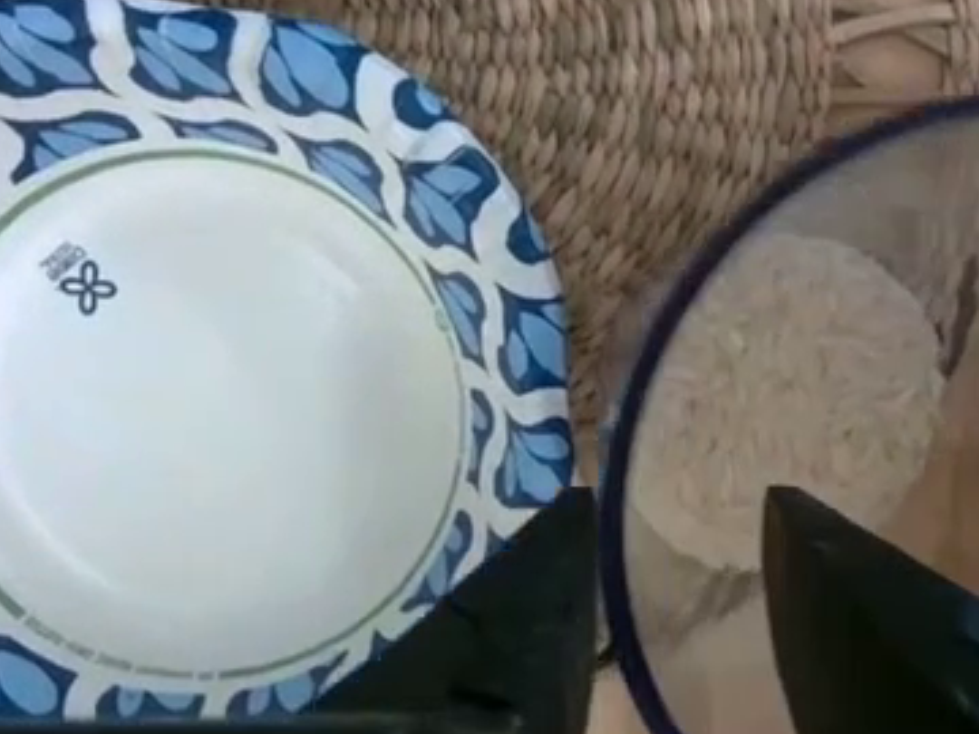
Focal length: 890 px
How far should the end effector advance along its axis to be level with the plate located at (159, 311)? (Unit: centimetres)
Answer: That'd be 11.1 cm.
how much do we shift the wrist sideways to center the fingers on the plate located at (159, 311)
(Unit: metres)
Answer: 0.123 m left to line up with the plate located at (159, 311).
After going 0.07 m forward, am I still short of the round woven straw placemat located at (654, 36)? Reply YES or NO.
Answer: YES
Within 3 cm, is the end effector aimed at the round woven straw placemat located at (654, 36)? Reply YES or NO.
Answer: NO
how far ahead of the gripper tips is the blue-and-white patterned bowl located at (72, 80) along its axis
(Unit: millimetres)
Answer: Something like 92 mm.
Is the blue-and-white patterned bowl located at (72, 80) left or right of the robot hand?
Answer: Left for the blue-and-white patterned bowl located at (72, 80).
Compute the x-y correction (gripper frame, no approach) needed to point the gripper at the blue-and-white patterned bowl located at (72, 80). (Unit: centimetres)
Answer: The sideways and vertical offset from the gripper's axis to the blue-and-white patterned bowl located at (72, 80) is 12.1 cm left and 5.3 cm up.
